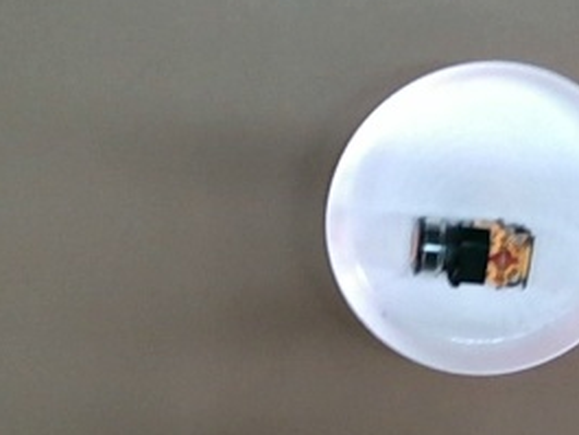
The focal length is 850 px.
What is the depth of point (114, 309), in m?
0.509
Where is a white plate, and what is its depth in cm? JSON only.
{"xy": [481, 140], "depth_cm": 48.1}
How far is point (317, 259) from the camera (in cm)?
50.4
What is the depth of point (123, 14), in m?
0.466
